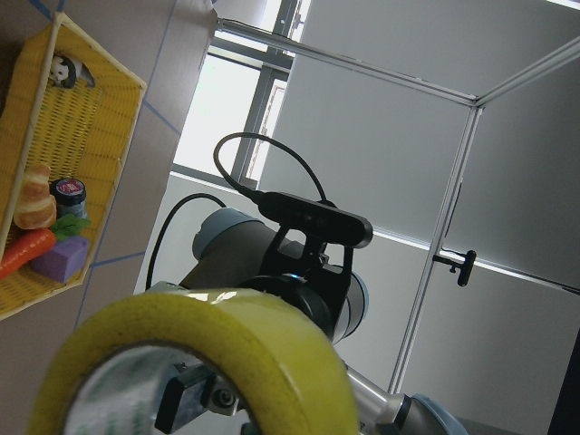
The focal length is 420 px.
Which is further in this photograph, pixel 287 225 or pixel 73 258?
pixel 73 258

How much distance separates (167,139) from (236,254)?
0.91m

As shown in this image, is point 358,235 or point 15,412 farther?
point 15,412

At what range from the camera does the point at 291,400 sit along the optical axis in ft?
0.43

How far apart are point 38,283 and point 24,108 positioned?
29.4 centimetres

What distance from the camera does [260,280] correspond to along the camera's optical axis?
0.32 metres

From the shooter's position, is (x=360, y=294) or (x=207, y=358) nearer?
(x=207, y=358)

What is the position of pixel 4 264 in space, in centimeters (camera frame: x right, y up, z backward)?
(-38.5, -6.1, -56.6)

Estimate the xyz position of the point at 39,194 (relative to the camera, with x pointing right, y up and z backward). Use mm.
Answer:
(-348, 35, -583)

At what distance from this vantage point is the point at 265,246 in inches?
16.56

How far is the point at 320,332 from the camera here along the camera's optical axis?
0.19 metres

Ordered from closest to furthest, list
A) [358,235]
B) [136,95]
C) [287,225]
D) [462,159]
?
1. [358,235]
2. [287,225]
3. [136,95]
4. [462,159]

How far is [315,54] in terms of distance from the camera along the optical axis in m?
1.37

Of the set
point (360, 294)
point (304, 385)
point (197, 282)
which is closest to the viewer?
point (304, 385)

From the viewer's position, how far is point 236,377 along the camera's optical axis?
5.35 inches

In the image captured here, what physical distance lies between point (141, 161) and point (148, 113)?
127 millimetres

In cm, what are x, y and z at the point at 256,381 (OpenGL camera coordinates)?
(-1.1, -5.2, -13.4)

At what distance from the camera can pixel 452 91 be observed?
4.544 ft

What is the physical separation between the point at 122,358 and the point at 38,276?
0.67 m

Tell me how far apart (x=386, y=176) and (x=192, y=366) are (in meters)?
2.48

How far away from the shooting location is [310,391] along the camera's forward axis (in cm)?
14.1

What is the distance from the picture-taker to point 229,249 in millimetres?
424

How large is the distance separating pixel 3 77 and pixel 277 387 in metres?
0.56
